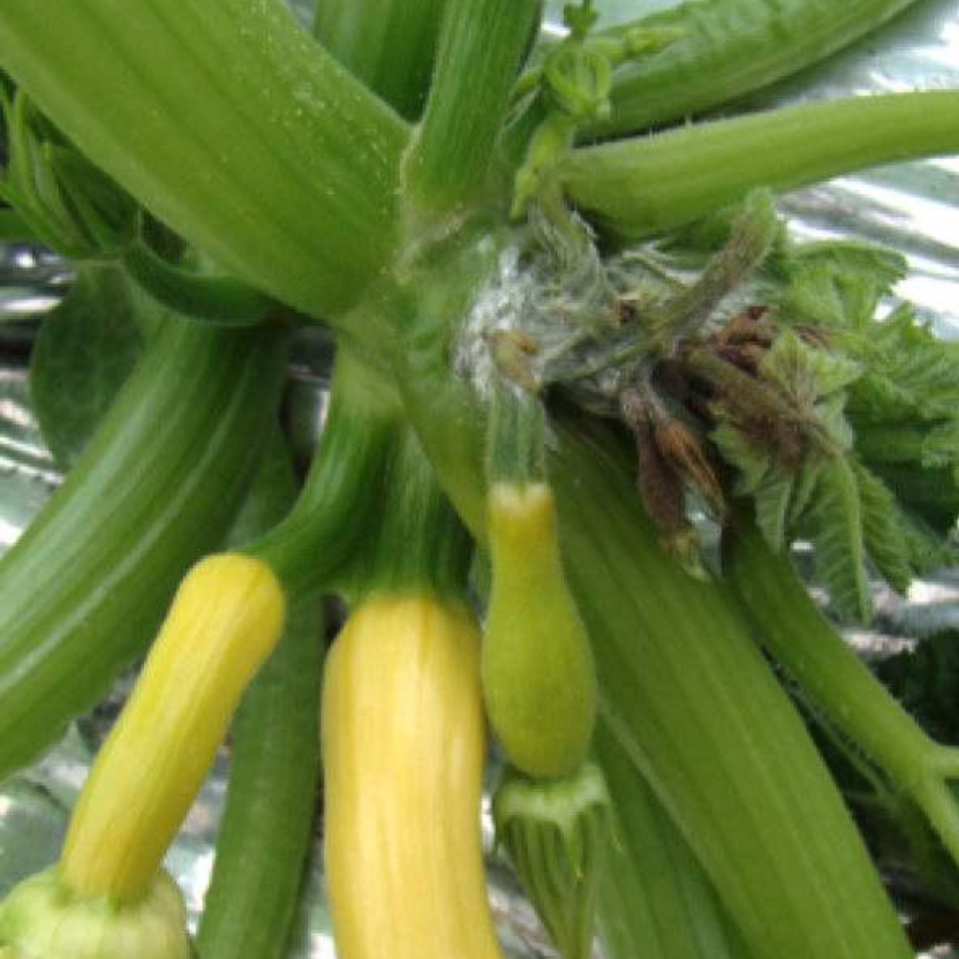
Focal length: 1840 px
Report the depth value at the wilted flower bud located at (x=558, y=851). About 338 mm from the camera.
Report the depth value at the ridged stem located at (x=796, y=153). About 363 mm from the camera.
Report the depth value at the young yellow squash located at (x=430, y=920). About 346 mm from the camera.
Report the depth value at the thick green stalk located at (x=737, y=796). About 369 mm from the camera.
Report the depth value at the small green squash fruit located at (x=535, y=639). About 312 mm from the camera.
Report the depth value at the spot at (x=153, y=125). About 322 mm from the camera.
